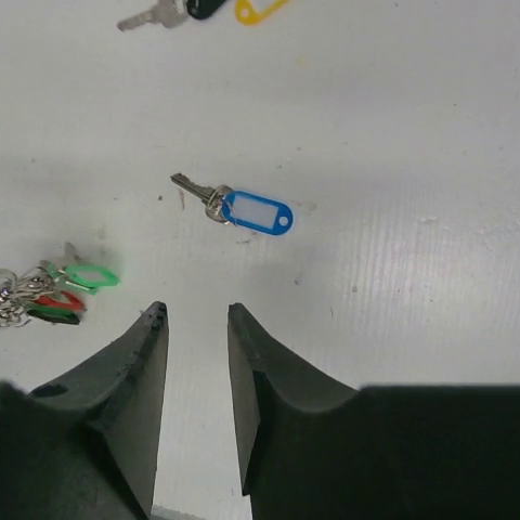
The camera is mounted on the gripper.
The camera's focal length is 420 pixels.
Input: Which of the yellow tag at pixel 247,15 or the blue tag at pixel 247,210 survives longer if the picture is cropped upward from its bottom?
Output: The yellow tag
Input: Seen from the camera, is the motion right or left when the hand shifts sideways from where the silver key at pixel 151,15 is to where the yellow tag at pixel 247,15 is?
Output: Right
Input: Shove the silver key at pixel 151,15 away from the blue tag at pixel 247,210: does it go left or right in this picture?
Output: Left
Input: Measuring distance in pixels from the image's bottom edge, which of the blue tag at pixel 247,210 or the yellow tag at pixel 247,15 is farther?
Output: The yellow tag
